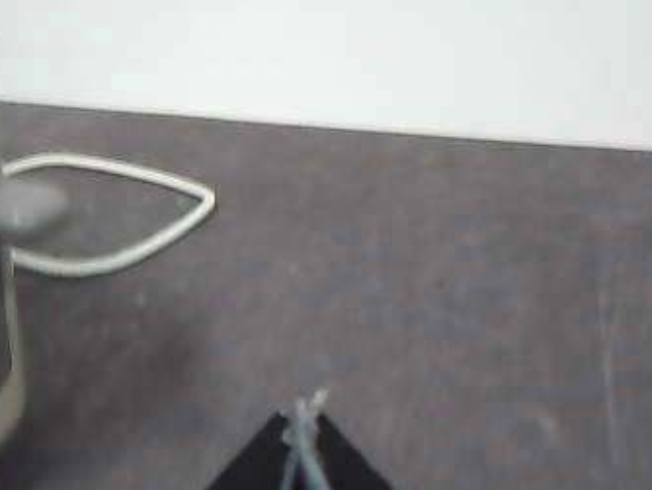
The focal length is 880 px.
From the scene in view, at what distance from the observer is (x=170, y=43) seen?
0.738 metres

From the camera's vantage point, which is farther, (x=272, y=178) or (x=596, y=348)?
(x=272, y=178)

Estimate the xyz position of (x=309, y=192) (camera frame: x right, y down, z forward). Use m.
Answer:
(-0.012, -0.037, 0.621)

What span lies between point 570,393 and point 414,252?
15.5 cm

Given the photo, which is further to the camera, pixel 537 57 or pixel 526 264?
pixel 537 57

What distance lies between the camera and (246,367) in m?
0.415

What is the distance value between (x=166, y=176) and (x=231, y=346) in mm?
225

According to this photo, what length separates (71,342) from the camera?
425 millimetres

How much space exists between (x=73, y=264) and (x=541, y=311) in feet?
0.850

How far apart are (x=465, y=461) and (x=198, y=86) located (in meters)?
0.480

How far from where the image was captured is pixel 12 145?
2.186ft

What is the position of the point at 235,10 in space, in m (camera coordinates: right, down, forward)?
(-0.074, -0.191, 0.720)

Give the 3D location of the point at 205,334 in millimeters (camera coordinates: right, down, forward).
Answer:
(-60, 45, 440)

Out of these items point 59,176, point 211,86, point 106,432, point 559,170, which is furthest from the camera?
point 211,86

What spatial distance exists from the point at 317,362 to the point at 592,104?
41.3cm

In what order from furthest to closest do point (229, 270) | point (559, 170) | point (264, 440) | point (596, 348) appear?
1. point (559, 170)
2. point (229, 270)
3. point (596, 348)
4. point (264, 440)

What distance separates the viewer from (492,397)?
408 millimetres

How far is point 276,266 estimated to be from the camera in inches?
20.20

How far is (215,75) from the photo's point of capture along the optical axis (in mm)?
747

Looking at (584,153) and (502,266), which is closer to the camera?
(502,266)

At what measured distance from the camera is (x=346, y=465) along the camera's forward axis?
4.34 inches

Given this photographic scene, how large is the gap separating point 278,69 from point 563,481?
0.473 metres

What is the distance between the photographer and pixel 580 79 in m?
0.718
